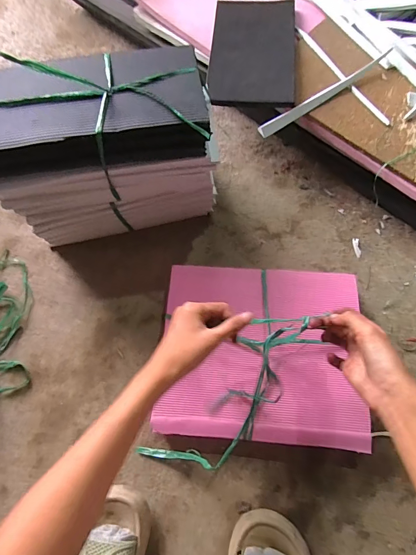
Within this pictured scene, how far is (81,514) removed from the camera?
28.2cm

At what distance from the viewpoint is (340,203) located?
63.9 centimetres

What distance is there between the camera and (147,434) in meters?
0.52

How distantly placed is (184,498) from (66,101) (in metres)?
0.53

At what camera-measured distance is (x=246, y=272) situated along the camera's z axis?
0.54 meters

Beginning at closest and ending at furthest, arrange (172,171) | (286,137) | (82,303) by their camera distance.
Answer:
1. (172,171)
2. (82,303)
3. (286,137)

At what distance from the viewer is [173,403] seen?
47.9 cm

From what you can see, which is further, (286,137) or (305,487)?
(286,137)

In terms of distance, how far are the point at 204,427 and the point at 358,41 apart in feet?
2.36

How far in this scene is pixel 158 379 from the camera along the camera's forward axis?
344 millimetres

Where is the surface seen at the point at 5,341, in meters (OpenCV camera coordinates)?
(-0.323, 0.101, 0.564)

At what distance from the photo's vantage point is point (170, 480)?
49.0 centimetres

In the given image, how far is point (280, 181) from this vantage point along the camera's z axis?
2.156ft

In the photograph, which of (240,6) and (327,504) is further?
(240,6)

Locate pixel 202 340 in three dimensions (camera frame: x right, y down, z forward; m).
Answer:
(-0.006, 0.065, 0.363)

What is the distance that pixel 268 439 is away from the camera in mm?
471

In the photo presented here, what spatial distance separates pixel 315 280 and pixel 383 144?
0.25 meters

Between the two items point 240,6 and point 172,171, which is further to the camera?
point 240,6

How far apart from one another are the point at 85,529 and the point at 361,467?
38.0 centimetres

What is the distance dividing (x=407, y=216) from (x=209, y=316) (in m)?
0.45

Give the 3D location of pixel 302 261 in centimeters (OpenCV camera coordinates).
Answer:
(16.3, -2.8, 60.2)

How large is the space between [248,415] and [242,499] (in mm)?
118

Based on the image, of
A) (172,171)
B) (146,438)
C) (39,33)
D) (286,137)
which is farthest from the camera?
(39,33)
